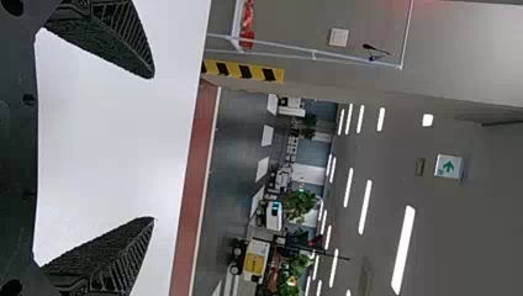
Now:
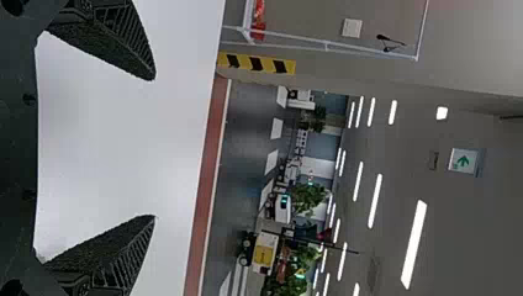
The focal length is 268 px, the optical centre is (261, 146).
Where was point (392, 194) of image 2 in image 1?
[382, 200]
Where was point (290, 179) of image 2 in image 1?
[281, 186]
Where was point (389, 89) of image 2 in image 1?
[376, 97]
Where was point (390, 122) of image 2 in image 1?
[378, 129]
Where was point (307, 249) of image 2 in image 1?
[299, 256]
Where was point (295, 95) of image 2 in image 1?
[285, 102]
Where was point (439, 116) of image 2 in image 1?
[425, 123]
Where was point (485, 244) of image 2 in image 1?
[471, 248]
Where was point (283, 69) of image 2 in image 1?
[271, 77]
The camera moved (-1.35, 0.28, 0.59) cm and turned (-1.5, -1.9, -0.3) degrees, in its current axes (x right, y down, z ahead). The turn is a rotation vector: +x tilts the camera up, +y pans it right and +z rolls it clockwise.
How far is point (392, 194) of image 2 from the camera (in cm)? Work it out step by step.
In image 1: (382, 200)
Lens distortion: small
With the camera's turn undone = (382, 200) rotated by (1.5, 1.9, 0.3) degrees = (392, 194)
Parallax in x = 392 - 392 = 0 px, too small to triangulate
Estimated depth ≈ 506.6 cm
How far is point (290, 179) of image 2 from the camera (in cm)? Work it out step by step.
In image 1: (281, 186)
Lens distortion: small
With the camera's turn undone = (281, 186) rotated by (1.5, 1.9, 0.3) degrees = (290, 179)
Parallax in x = 290 - 290 = 0 px, too small to triangulate
Estimated depth ≈ 952.0 cm
